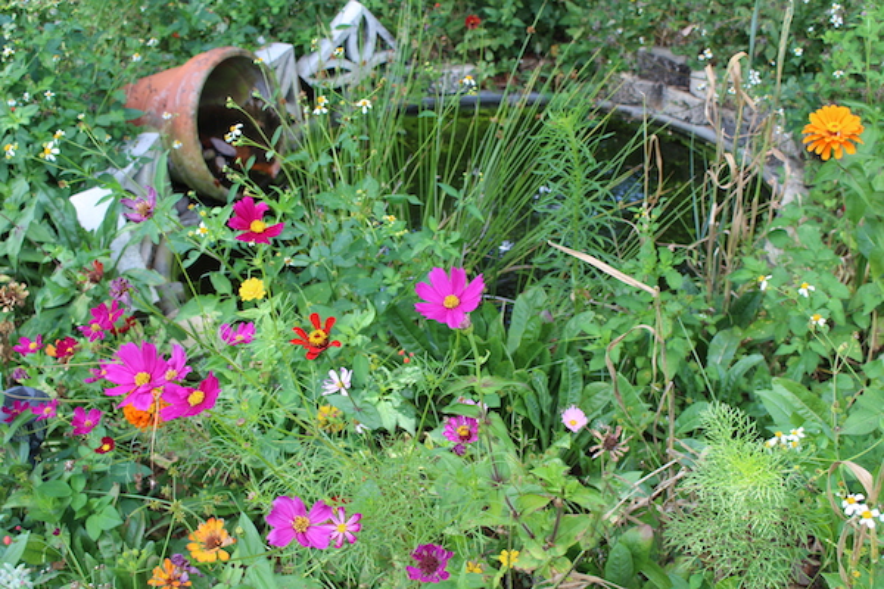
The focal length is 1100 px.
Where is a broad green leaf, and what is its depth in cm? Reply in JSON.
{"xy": [794, 405], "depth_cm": 143.7}
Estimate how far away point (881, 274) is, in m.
1.567
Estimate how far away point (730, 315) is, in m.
1.700
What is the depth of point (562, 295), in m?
1.806
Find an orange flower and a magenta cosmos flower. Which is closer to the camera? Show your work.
Orange flower: at (833, 131), depth ≈ 143.6 cm
Magenta cosmos flower: at (299, 523), depth ≈ 116.7 cm
Compare the depths: 116.7 < 143.6
Answer: magenta cosmos flower
